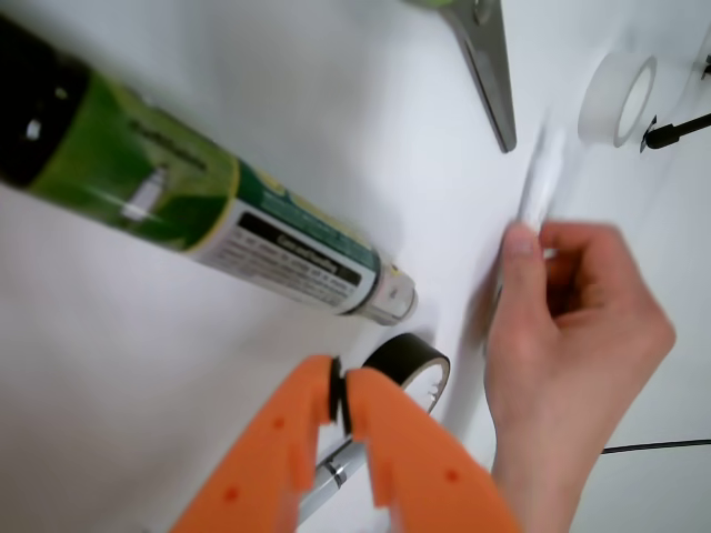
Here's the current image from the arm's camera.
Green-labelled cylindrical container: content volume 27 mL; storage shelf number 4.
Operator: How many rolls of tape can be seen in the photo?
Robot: There are two rolls of tape.
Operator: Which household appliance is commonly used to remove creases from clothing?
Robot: An iron
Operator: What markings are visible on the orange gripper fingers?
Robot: Small dark red dots
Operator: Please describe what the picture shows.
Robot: A person's hand holds a slender white object over a white surface on which a green-labelled cylindrical container, scissors and rolls of tape are placed, with orange gripper fingers in the foreground.
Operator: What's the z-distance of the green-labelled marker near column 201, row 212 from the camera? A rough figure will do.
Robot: Roughly 6cm.
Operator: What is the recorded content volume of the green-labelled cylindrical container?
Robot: The recorded content volume is 27 mL.
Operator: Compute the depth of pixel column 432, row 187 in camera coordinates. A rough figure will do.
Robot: Roughly 13cm.
